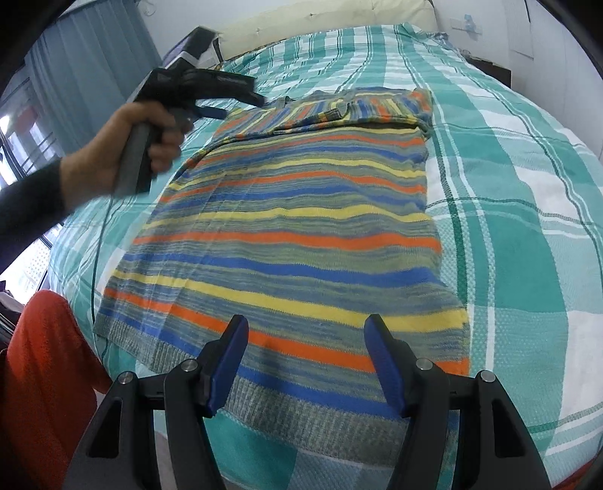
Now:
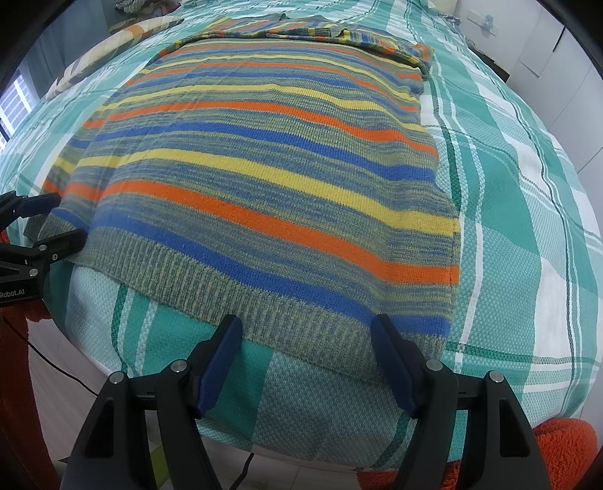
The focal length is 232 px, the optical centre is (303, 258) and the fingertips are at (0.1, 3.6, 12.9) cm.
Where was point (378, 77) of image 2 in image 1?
[378, 161]
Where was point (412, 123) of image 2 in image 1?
[412, 213]
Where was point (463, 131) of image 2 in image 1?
[471, 193]
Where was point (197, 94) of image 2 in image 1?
[220, 223]
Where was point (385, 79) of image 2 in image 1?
[386, 160]
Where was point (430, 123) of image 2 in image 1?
[435, 199]
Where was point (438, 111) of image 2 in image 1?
[445, 176]
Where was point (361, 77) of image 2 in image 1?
[360, 171]
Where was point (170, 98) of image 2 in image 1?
[199, 225]
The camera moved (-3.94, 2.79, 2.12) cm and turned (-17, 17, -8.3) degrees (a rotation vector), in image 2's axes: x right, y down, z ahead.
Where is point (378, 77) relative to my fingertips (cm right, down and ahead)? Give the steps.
Same point in image 1: (378, 161)
Lens distortion: too large to triangulate
Depth ≈ 16.3 cm
Right of the camera ≈ 7.2 cm
Down from the camera ≈ -17.4 cm
Offset = (right, down, depth) − fingertips = (7.2, -17.4, 16.3) − (0.1, 3.6, 12.9) = (7.1, -21.0, 3.4) cm
Would the fingertips close on that exact spot? no
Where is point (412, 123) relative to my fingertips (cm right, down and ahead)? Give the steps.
Same point in image 1: (412, 213)
Lens distortion: too large to triangulate
Depth ≈ 13.5 cm
Right of the camera ≈ 8.0 cm
Down from the camera ≈ -9.9 cm
Offset = (right, down, depth) − fingertips = (8.0, -9.9, 13.5) − (0.1, 3.6, 12.9) = (7.9, -13.5, 0.6) cm
Would the fingertips close on that exact spot? no
